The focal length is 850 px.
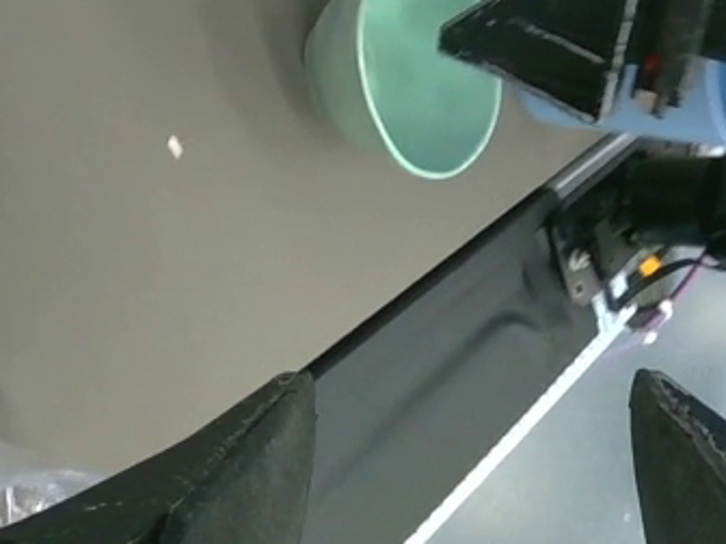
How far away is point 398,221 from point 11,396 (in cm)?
19.8

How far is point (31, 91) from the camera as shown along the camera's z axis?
1.006 feet

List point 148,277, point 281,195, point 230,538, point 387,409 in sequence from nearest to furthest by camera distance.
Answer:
point 230,538, point 148,277, point 281,195, point 387,409

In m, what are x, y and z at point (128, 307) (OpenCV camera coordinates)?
(-0.090, 0.014, 0.339)

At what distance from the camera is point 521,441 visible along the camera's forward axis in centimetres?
52.0

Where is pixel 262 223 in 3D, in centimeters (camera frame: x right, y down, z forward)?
(-4.3, -2.1, 37.8)

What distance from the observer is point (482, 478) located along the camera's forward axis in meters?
0.498

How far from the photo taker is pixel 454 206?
0.462m

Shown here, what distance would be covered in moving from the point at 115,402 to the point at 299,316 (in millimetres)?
92

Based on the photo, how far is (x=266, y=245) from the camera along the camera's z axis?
1.246 feet

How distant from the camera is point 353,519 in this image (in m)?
0.428

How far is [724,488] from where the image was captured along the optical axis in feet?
0.288

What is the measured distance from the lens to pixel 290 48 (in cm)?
37.8

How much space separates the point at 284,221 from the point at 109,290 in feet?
0.279

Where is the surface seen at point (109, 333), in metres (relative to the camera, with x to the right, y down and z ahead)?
(-0.096, 0.024, 0.336)

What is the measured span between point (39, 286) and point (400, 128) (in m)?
0.162

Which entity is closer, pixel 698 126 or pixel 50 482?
pixel 50 482

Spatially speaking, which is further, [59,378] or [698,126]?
[698,126]

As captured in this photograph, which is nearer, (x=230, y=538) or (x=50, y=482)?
(x=230, y=538)

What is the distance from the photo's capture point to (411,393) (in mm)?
450

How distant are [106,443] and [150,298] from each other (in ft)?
0.191

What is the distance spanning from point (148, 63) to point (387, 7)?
108 mm

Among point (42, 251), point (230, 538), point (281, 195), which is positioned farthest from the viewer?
point (281, 195)
